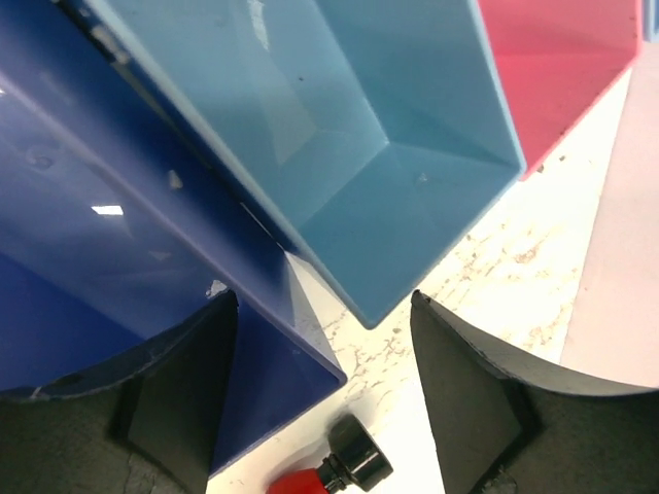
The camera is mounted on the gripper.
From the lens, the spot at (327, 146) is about 0.172 metres away.
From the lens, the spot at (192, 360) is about 0.102 metres away.
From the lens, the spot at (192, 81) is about 0.137 metres away.
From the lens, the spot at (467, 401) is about 0.090 metres away.
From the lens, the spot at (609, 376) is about 0.366 metres away.
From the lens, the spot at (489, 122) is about 0.128 metres away.
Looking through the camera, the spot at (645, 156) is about 0.290 metres away.
